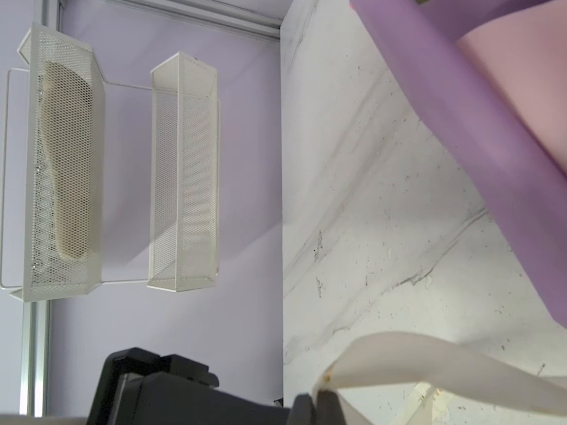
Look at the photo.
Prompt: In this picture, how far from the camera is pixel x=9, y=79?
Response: Roughly 551 millimeters from the viewpoint.

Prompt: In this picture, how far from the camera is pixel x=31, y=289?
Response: Roughly 422 millimeters from the viewpoint.

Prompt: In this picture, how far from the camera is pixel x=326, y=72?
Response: Roughly 456 millimeters from the viewpoint.

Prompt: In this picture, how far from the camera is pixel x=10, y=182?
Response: Roughly 548 millimeters from the viewpoint.

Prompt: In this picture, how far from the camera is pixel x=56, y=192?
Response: Roughly 446 millimeters from the viewpoint.

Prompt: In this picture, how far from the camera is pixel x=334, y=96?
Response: Roughly 429 millimeters from the viewpoint.

